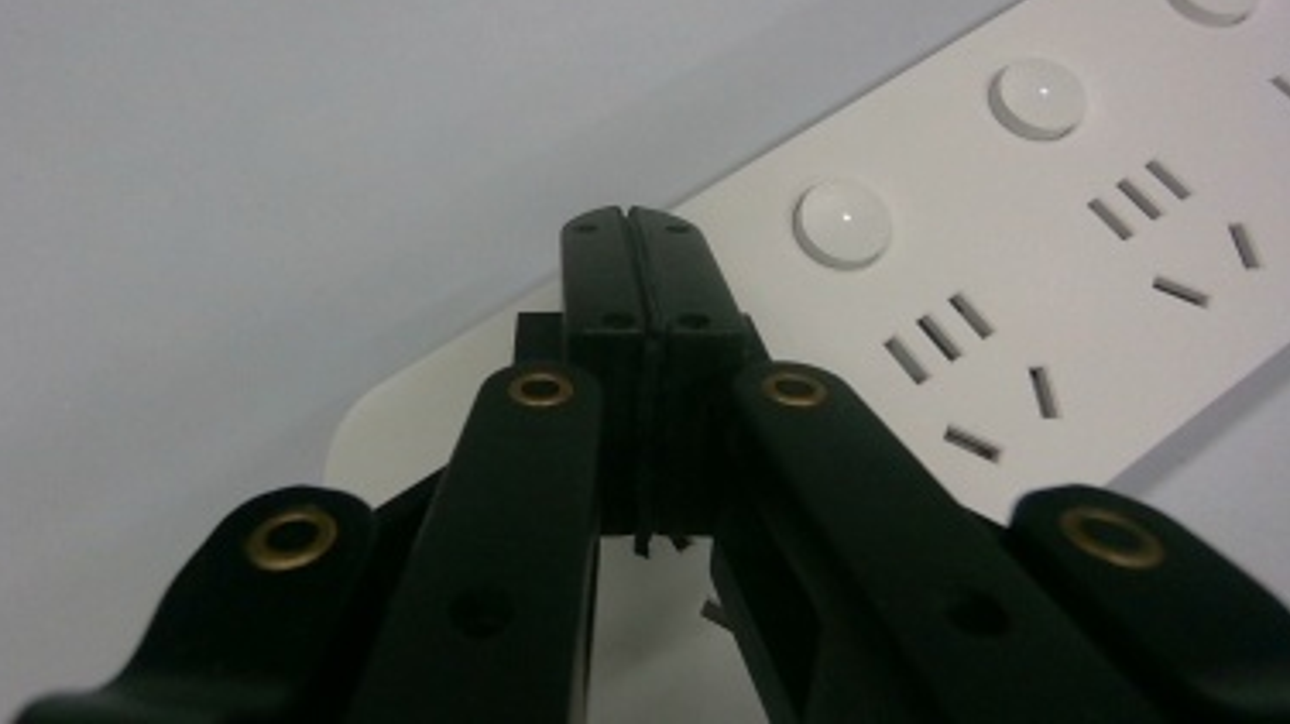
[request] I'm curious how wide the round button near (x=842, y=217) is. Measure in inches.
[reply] 0.6
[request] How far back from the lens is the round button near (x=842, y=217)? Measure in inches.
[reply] 4.5
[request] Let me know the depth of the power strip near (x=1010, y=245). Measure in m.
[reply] 0.114
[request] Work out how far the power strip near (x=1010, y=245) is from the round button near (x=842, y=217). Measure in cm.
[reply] 2.6
